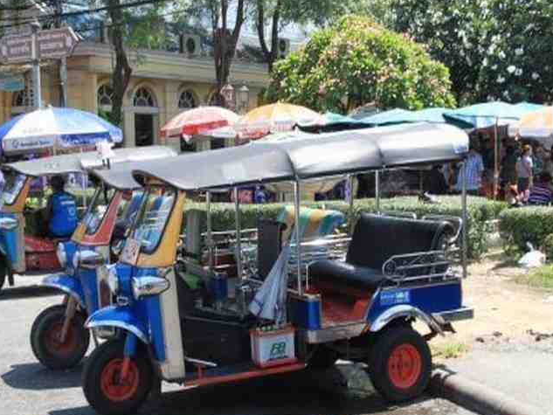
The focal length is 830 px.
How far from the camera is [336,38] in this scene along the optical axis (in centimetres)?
2059

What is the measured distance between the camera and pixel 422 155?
20.6 ft

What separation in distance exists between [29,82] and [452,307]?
22.7 meters

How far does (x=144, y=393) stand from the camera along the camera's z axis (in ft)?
19.5

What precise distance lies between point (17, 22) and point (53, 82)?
264 centimetres

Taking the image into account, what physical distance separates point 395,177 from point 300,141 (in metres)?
12.6

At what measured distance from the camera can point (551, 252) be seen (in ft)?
36.7

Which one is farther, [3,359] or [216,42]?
[216,42]

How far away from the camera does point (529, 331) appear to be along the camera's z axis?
25.5 feet

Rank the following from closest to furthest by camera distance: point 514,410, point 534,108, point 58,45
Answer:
point 514,410, point 58,45, point 534,108

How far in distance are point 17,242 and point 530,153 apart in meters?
12.4

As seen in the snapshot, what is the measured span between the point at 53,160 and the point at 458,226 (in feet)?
19.8

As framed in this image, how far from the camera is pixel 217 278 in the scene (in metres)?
6.91

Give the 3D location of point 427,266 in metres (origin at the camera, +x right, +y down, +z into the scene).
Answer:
(1.17, 0.45, 6.41)

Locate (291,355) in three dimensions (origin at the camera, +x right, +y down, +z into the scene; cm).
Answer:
(11, 109, 609)

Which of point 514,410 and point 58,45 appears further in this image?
point 58,45

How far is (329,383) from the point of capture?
6.85m

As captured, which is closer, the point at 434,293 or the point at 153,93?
the point at 434,293

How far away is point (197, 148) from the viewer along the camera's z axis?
3307cm

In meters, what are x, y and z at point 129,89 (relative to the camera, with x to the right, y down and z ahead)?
(-5.06, -4.06, 28.82)

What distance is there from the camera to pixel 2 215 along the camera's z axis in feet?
36.7

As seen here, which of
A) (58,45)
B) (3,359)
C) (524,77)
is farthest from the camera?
(524,77)

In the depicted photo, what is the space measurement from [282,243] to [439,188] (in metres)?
13.1
